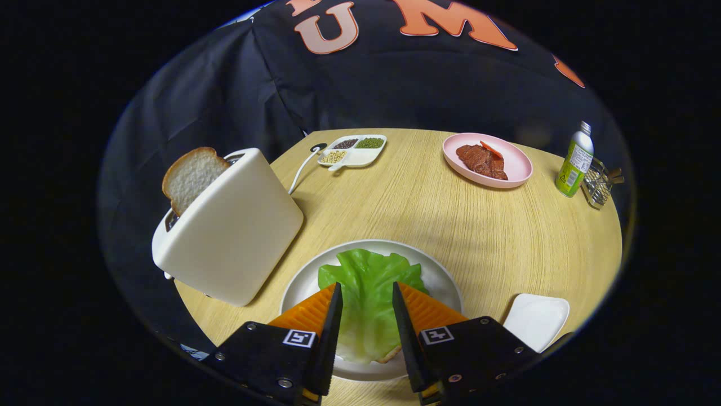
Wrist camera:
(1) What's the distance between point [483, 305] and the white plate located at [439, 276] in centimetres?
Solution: 7.9
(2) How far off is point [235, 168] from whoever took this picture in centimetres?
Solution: 16.9
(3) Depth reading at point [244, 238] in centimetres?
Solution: 19.1
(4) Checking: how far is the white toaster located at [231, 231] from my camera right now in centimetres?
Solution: 17.1
